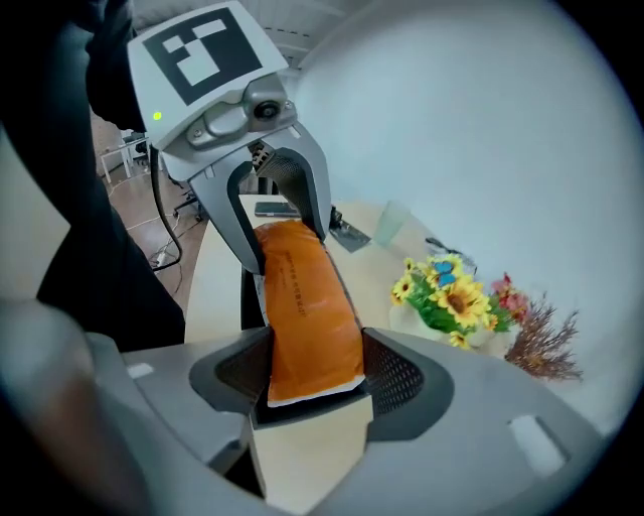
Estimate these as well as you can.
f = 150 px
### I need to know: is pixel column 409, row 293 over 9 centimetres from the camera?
yep

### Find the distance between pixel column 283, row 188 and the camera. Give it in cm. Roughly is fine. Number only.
16

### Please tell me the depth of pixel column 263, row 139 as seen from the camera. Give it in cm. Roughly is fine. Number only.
10

